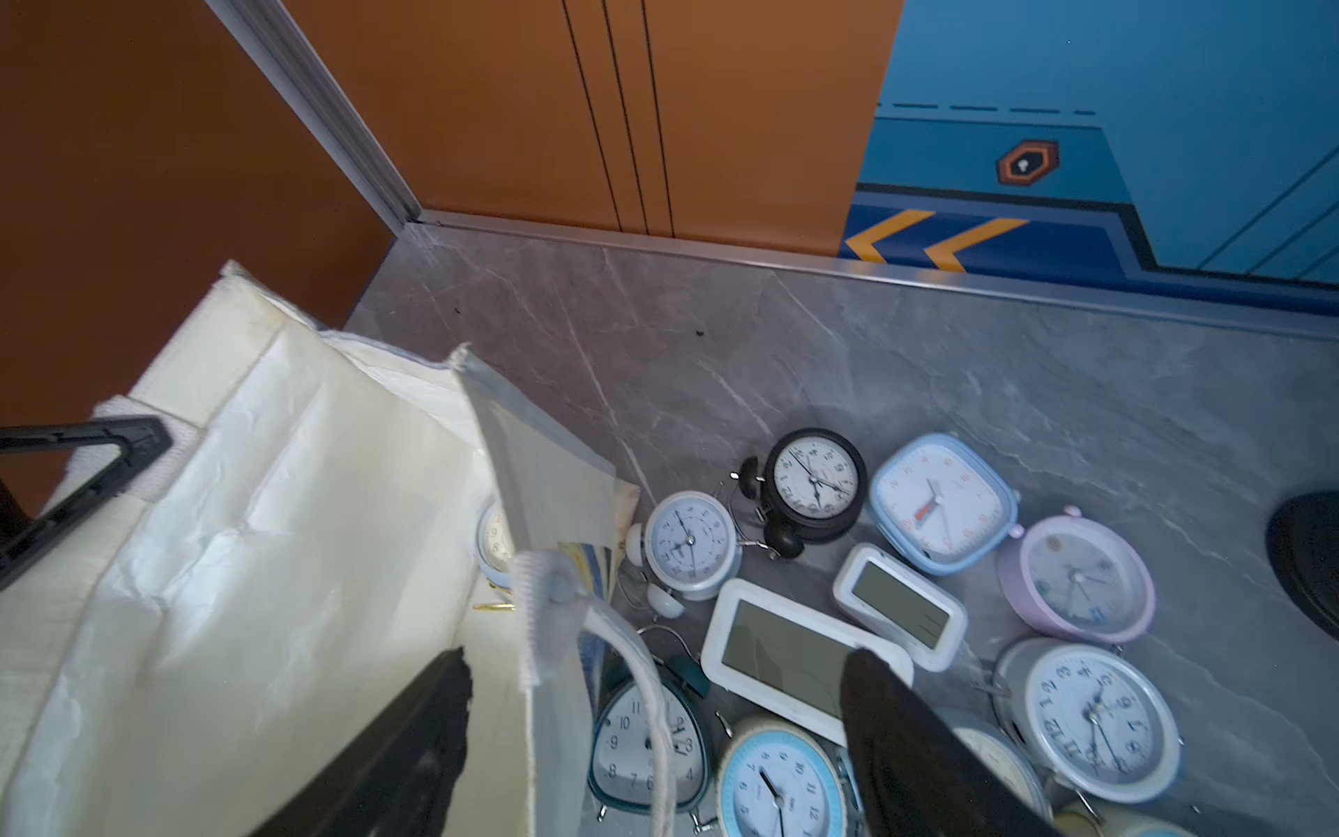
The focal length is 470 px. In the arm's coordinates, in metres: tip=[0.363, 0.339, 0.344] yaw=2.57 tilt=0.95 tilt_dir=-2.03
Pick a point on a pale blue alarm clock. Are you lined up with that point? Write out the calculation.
Pale blue alarm clock: pixel (941, 501)
Going straight down, the gripper lands at: (720, 671)
Gap right in the image ≈ 0.184 m
Gap up in the image ≈ 0.115 m
Image right, in the arm's axes = (cos(yaw), sin(yaw)) = (cos(2.57), sin(2.57)) = (-0.841, 0.541)
Image up, in the arm's axes = (-sin(yaw), cos(yaw)) = (-0.541, -0.841)
Move = gap right × image right + gap up × image up = 0.184 × (-0.841, 0.541) + 0.115 × (-0.541, -0.841) = (-0.217, 0.003) m
Goal = tip + move = (0.363, 0.339) + (-0.217, 0.003) = (0.146, 0.342) m
Distance to move = √((-0.217)² + 0.003²) = 0.217 m
Lined up (within 0.02 m)? 0.217 ≥ 0.02, so no
